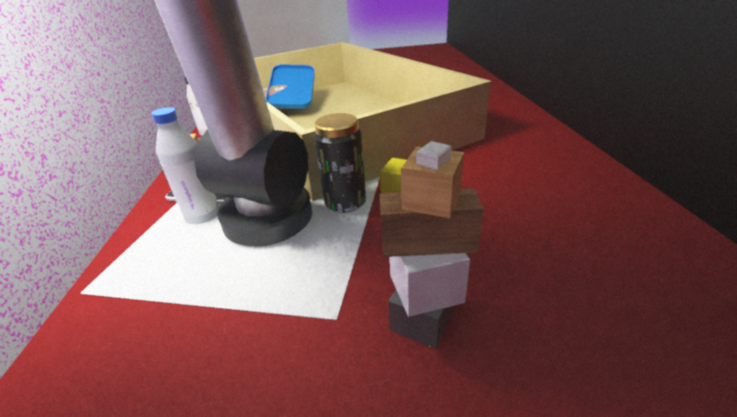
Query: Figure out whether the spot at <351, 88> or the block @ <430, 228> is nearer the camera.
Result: The block @ <430, 228>.
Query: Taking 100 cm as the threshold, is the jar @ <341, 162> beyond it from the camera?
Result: No.
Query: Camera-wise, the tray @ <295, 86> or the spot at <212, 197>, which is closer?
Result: The spot at <212, 197>.
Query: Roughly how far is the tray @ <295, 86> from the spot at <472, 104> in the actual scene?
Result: 48.6 cm.
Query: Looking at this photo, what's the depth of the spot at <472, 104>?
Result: 73.2 cm.
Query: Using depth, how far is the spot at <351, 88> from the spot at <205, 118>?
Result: 75.1 cm.
